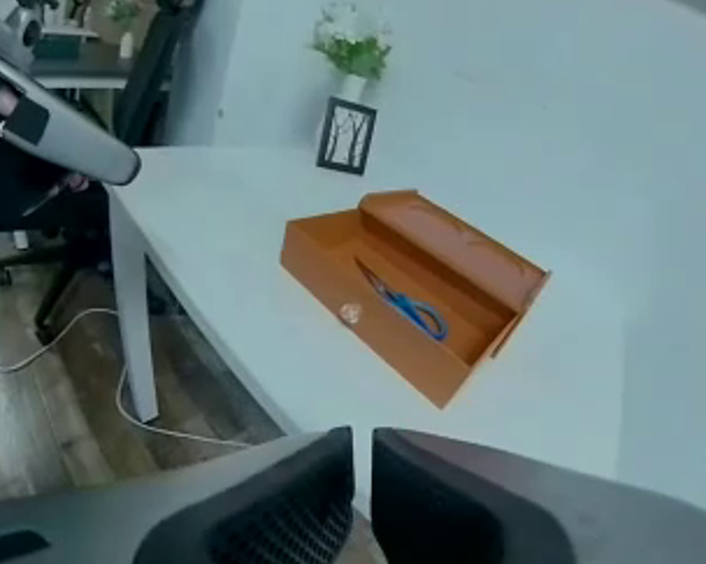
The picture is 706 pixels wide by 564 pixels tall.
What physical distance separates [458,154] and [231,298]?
0.669 meters

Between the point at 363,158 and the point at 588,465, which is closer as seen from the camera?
the point at 588,465

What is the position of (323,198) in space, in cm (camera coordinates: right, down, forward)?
(-5.9, -16.9, 69.5)

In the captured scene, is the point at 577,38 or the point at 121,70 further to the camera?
the point at 121,70

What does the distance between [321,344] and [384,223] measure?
0.713ft

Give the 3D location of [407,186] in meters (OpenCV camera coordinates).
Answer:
(0.147, -0.255, 0.913)

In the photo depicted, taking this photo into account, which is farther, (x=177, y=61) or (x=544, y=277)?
(x=177, y=61)

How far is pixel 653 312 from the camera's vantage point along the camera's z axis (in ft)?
2.077

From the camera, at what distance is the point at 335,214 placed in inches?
19.47

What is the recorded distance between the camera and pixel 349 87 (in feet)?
2.627

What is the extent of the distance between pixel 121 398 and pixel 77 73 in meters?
1.403

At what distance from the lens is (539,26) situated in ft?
2.002

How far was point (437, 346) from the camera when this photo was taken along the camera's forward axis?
0.329 m

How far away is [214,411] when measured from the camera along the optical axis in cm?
119.9

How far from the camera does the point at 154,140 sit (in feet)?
4.324

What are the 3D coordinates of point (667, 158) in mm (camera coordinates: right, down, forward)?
(642, -238, 542)

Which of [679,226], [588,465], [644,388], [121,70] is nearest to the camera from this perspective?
[588,465]

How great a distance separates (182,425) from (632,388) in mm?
1337

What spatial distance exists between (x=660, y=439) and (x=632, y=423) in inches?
3.33

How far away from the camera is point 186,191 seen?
55.2 centimetres

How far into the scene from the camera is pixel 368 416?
0.319 meters

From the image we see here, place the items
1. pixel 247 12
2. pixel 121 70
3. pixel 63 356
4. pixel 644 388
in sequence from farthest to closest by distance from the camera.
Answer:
pixel 121 70 → pixel 63 356 → pixel 247 12 → pixel 644 388

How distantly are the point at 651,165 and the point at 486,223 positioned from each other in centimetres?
39.1
